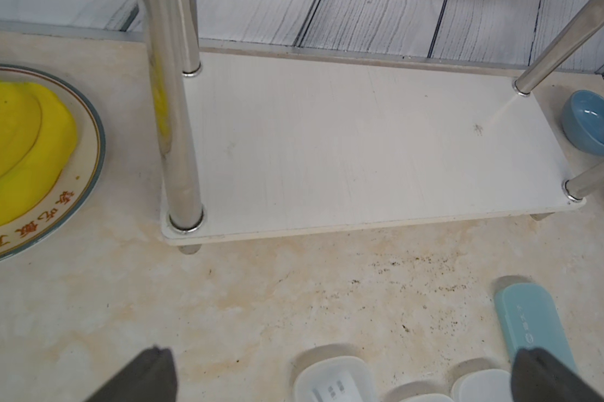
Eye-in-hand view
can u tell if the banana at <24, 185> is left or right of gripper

left

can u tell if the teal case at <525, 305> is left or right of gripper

right

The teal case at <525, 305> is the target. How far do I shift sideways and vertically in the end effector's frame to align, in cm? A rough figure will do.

right: 22 centimetres, down: 25 centimetres

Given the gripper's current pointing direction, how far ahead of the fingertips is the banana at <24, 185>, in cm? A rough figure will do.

about 19 centimetres

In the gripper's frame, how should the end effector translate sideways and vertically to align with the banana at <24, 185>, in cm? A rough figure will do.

left: 25 centimetres, down: 7 centimetres

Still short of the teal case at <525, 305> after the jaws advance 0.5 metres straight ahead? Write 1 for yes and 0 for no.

0

